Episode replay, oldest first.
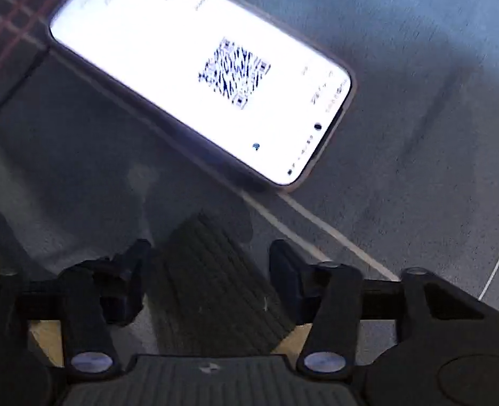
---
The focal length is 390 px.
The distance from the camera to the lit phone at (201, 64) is 188 millimetres.
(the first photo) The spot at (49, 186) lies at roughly 183 millimetres from the camera.
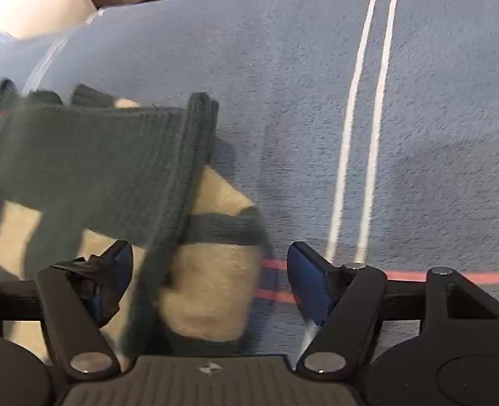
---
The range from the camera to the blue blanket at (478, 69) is 139 millimetres.
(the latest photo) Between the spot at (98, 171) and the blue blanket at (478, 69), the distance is 188 millimetres.
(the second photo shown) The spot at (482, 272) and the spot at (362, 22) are 131 millimetres apart.
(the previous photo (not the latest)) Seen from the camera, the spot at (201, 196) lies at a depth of 189 millimetres.
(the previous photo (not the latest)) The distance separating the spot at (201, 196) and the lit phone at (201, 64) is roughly 67 millimetres.
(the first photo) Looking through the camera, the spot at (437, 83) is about 203 millimetres away.
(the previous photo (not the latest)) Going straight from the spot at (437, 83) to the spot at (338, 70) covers 66 millimetres.
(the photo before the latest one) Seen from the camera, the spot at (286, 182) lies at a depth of 186 millimetres.
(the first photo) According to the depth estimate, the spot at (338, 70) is 193 millimetres from the camera.
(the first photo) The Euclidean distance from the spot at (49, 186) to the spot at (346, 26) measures 186 millimetres.
